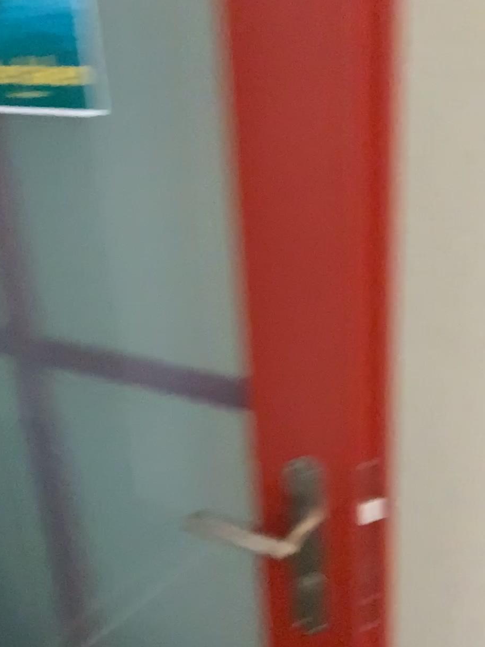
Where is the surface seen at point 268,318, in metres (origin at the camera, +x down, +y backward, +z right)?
(0.00, -0.81, 0.02)

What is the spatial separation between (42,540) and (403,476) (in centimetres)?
56

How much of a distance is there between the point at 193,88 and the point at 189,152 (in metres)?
0.10

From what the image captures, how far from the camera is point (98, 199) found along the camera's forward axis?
1.40m

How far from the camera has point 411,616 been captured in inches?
57.0

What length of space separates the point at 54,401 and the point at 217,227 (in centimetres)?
34

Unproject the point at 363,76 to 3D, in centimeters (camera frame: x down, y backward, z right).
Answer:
(-20, -70, 10)

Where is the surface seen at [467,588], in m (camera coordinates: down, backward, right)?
(0.43, -1.38, 0.37)

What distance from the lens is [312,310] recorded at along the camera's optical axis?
2.61 ft

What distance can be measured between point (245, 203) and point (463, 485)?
0.71 metres

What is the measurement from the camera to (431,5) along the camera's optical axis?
105 cm

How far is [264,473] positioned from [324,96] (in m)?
0.39

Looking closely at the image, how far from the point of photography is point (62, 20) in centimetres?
89

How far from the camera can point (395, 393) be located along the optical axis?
1266 mm

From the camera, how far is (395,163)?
3.56ft

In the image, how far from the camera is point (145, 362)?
3.29ft

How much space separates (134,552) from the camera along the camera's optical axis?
1.17 metres

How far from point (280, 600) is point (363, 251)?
443mm
